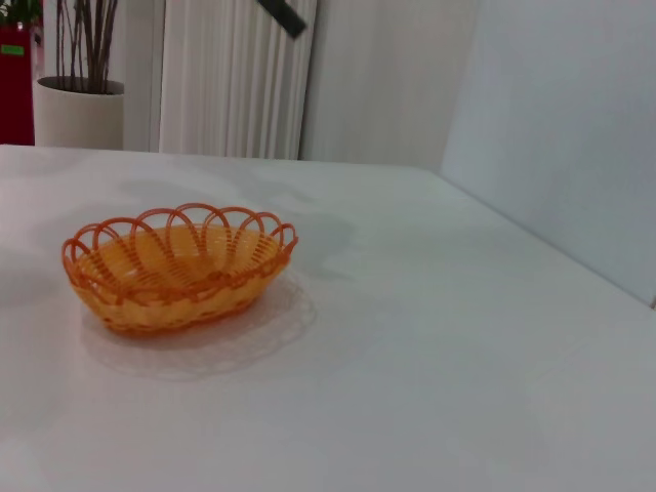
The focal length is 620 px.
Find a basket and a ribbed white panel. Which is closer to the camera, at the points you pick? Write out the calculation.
Basket: pixel (175, 267), depth ≈ 47.3 cm
Ribbed white panel: pixel (232, 76), depth ≈ 168.9 cm
Depths: 47.3 < 168.9
Closer to the camera: basket
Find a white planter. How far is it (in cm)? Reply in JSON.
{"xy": [78, 111], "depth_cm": 214.3}
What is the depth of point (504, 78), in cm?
76.4
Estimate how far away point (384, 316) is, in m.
0.465
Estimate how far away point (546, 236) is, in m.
0.688
